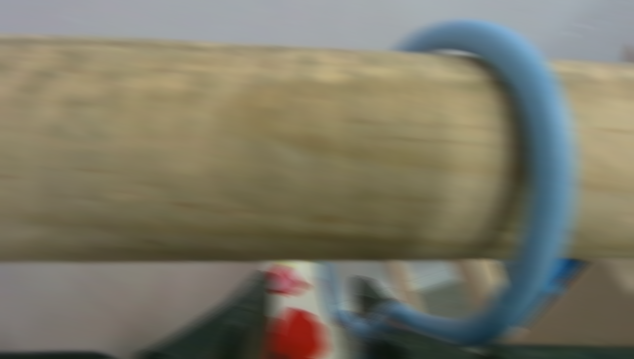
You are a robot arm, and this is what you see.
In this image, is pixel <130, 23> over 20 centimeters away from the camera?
Yes

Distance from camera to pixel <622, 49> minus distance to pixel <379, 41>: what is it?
Around 14.1 centimeters

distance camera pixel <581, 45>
Around 47.3 centimeters

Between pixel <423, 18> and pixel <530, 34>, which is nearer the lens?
Pixel <423, 18>

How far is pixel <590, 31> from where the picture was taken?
Around 46.0 centimeters

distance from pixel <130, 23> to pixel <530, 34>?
Around 42.9 centimeters

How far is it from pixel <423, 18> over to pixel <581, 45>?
Around 26.3 centimeters

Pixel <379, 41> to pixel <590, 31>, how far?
Around 30.4 centimeters

